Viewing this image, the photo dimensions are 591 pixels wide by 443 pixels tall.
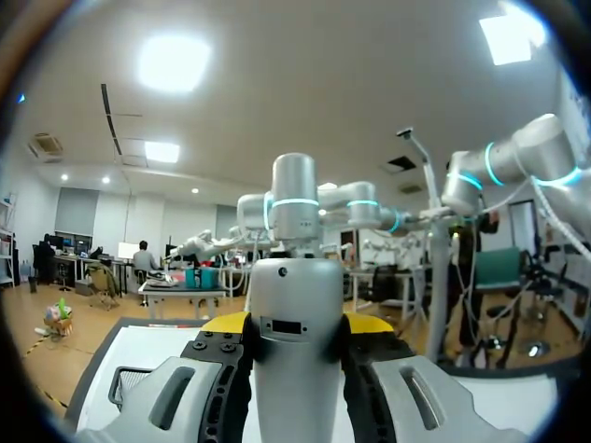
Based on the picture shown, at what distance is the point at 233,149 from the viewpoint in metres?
2.841

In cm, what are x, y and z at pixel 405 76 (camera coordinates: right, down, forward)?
(103.9, -141.3, 129.7)

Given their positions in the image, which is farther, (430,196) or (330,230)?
(330,230)

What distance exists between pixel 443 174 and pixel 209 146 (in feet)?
14.175

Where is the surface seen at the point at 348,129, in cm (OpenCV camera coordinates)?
(68.8, -122.0, 233.2)

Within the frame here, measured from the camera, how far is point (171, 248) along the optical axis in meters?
3.743

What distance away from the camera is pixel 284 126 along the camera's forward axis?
233.7 centimetres

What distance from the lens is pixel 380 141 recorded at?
2502mm

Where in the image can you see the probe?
(294, 372)

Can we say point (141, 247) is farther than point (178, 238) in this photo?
No

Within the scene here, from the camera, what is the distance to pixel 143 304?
8.891 feet

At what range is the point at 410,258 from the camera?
118.20 inches

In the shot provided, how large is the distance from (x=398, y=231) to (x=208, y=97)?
217.6 cm

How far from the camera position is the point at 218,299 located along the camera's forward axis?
421.3 centimetres

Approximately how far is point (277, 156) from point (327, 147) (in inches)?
32.12

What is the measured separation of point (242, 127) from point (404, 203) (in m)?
4.393

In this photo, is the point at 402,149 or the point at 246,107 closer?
the point at 246,107

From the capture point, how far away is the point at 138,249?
3.387 meters
